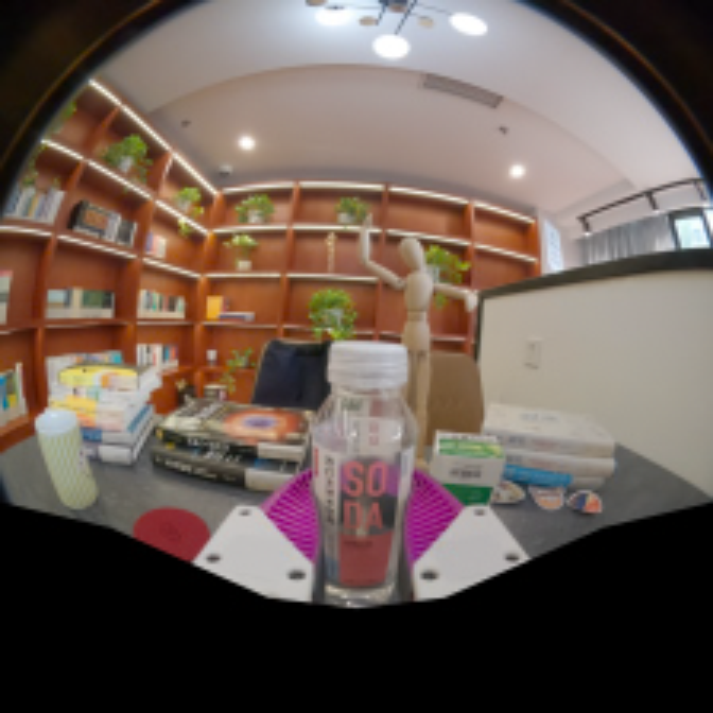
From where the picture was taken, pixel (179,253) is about 2.03 m away.
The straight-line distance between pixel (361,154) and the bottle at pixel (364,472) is 2.44 m.
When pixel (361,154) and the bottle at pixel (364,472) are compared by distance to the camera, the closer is the bottle at pixel (364,472).
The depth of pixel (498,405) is 0.46 m.
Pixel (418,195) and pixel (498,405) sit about 2.26 m from each other.
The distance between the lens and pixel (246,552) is 0.06 m.
